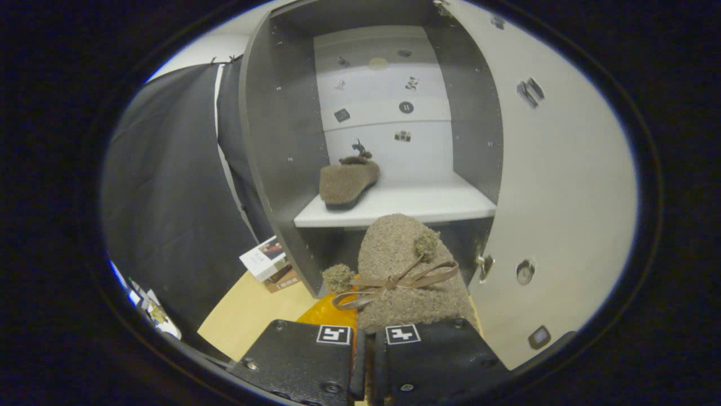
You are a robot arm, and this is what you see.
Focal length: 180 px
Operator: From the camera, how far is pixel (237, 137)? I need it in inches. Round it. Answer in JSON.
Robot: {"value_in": 29}
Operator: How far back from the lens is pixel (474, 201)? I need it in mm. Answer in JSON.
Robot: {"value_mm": 288}
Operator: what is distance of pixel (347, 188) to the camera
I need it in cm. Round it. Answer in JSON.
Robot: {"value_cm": 30}
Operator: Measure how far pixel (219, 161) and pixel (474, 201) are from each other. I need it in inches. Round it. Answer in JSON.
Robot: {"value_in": 45}
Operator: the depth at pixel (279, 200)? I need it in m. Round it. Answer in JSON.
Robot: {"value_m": 0.29}
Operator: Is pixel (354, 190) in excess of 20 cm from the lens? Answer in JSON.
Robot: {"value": true}
